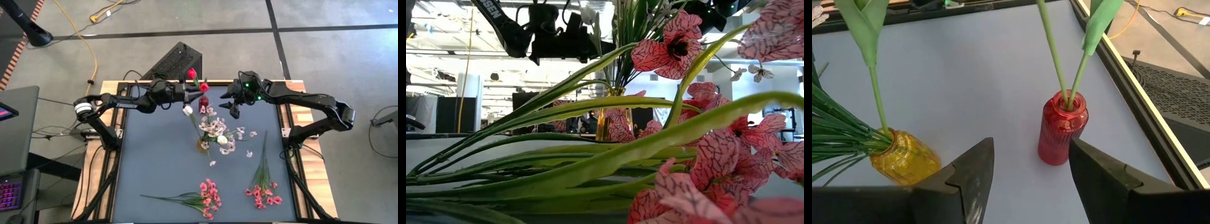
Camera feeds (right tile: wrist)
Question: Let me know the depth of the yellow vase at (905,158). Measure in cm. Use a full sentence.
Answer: From where the picture was taken, the yellow vase at (905,158) is about 23.2 centimeters away.

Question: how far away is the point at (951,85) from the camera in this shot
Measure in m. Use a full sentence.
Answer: The point at (951,85) has a depth from the camera of 0.418 meters.

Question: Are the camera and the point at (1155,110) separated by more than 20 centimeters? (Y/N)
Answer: Y

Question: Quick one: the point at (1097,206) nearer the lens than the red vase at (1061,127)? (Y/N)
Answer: Y

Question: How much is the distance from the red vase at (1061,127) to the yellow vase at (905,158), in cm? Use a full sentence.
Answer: Taking depth into account, the red vase at (1061,127) and the yellow vase at (905,158) are 18.2 centimeters apart.

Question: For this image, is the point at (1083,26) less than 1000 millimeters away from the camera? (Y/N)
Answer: Y

